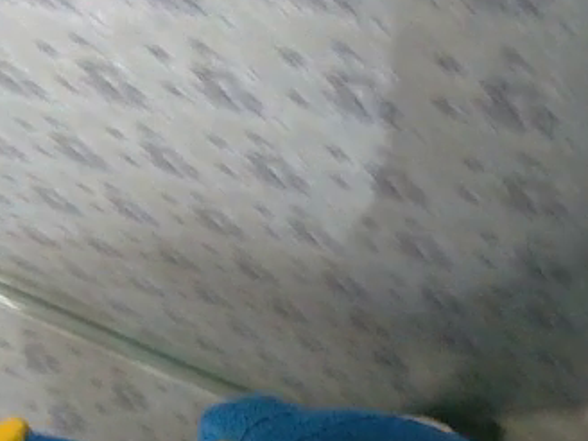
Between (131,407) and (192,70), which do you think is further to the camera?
(131,407)

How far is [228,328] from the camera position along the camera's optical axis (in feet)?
2.75

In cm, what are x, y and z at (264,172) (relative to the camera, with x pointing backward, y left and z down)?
(-50.8, 2.2, -3.5)

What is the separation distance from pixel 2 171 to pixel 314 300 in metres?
0.32

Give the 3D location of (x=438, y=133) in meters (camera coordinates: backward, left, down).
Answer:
(-0.413, -0.084, -0.051)

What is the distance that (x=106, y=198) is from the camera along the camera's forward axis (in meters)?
0.62

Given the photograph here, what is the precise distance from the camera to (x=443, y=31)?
13.51 inches

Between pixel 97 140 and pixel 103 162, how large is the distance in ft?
0.11

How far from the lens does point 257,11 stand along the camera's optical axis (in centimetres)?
36.8

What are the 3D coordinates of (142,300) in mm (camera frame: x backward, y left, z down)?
(-836, 182, 95)

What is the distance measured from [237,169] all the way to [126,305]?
0.43 m

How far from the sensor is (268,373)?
0.96m

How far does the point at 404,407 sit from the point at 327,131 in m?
0.56

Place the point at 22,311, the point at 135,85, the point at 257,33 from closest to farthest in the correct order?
1. the point at 257,33
2. the point at 135,85
3. the point at 22,311

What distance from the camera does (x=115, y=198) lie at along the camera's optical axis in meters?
0.62

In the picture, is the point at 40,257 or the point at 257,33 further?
the point at 40,257

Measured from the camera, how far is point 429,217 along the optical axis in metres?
0.49

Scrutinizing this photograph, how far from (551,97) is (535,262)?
0.580ft

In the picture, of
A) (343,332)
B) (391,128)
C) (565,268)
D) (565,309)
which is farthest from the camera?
(343,332)

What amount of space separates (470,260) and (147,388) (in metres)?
0.59

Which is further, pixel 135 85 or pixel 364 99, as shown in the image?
pixel 135 85

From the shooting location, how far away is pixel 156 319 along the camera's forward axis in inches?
35.21

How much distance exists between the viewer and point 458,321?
0.63m
